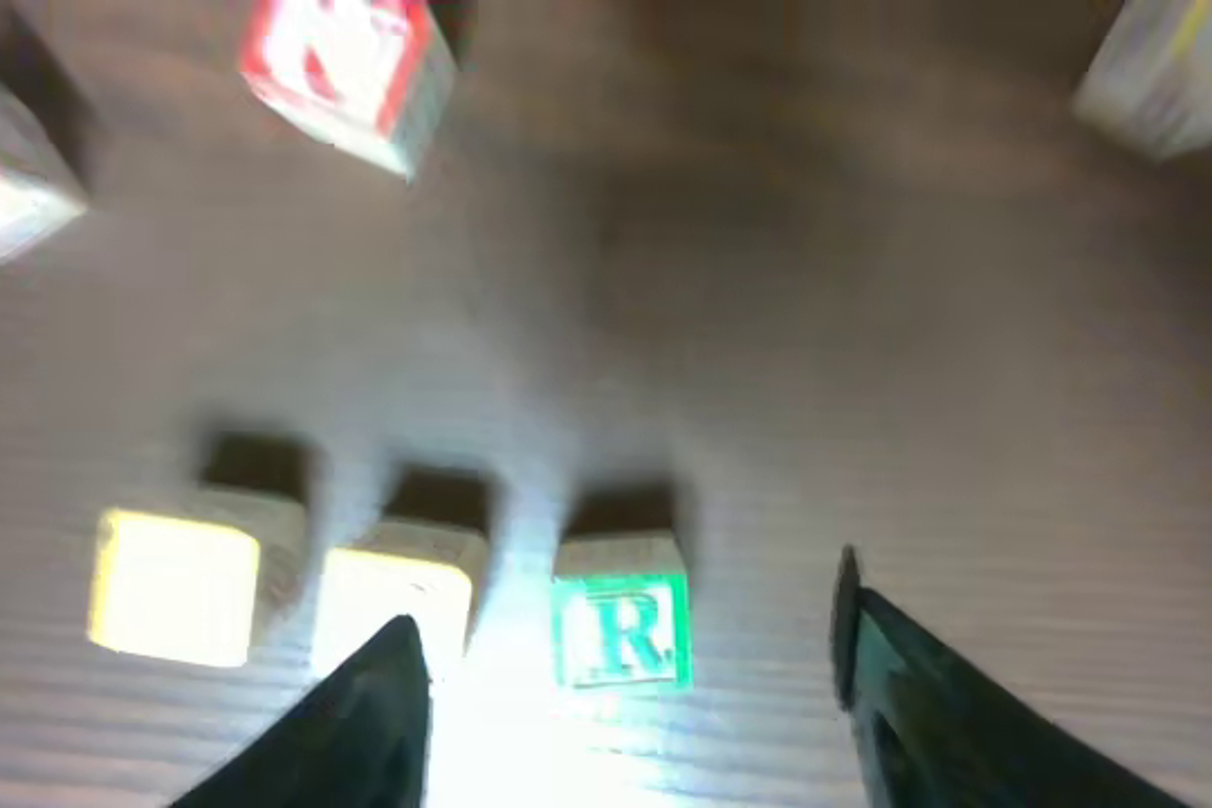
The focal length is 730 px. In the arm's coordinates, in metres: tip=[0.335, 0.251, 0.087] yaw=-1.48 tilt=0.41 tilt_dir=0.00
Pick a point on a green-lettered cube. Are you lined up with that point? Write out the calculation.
Green-lettered cube: pixel (618, 575)
Spot straight below the gripper: (602, 539)
Gap right in the image ≈ 0.004 m
Gap up in the image ≈ -0.005 m
Image right, in the arm's axes = (cos(yaw), sin(yaw)) = (cos(-1.48), sin(-1.48)) = (0.091, -0.996)
Image up, in the arm's axes = (-sin(yaw), cos(yaw)) = (0.996, 0.091)
Move = gap right × image right + gap up × image up = 0.004 × (0.091, -0.996) + (-0.005) × (0.996, 0.091) = (-0.005, -0.004) m
New position = tip + move = (0.335, 0.251) + (-0.005, -0.004) = (0.330, 0.247) m
Distance to move = √((-0.005)² + (-0.004)²) = 0.006 m
Lined up (within 0.02 m)? 0.006 < 0.02, so yes
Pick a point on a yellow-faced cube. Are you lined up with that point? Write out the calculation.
Yellow-faced cube: pixel (176, 580)
Spot straight below the gripper: (602, 539)
Gap right in the image ≈ -0.092 m
Gap up in the image ≈ -0.006 m
Image right, in the arm's axes = (cos(yaw), sin(yaw)) = (cos(-1.48), sin(-1.48)) = (0.091, -0.996)
Image up, in the arm's axes = (-sin(yaw), cos(yaw)) = (0.996, 0.091)
Move = gap right × image right + gap up × image up = -0.092 × (0.091, -0.996) + (-0.006) × (0.996, 0.091) = (-0.014, 0.091) m
New position = tip + move = (0.335, 0.251) + (-0.014, 0.091) = (0.321, 0.342) m
Distance to move = √((-0.014)² + 0.091²) = 0.092 m
Lined up (within 0.02 m)? 0.092 ≥ 0.02, so no
